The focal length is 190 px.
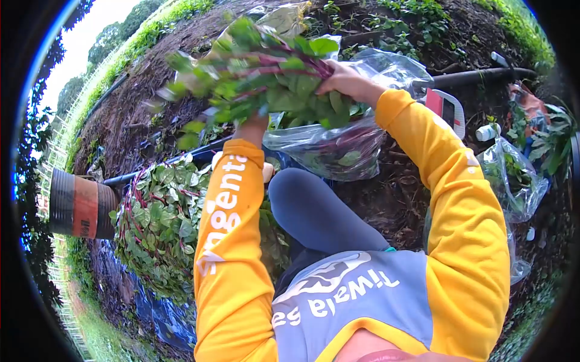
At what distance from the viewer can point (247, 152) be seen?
1.004 feet

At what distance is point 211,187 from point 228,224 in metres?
0.069

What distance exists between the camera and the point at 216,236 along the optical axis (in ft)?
0.722

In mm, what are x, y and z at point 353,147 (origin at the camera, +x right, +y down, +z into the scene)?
(150, -89, 504)

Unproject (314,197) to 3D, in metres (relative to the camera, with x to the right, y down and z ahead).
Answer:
(0.033, 0.045, 0.441)

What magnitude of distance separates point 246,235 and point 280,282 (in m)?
0.274

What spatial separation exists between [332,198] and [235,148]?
259 mm

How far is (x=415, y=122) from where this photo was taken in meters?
0.259

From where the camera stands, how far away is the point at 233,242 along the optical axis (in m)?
0.223

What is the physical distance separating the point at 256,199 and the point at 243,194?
0.027 metres

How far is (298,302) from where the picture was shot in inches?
8.94

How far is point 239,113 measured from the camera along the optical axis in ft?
1.116

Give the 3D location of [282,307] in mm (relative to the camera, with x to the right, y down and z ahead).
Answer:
(-27, 191, 227)

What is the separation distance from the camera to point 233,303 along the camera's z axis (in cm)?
16.9

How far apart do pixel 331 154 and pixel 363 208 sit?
40.4cm

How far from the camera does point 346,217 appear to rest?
451mm

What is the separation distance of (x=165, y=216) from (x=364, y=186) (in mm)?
920

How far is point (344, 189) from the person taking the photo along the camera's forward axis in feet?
2.819
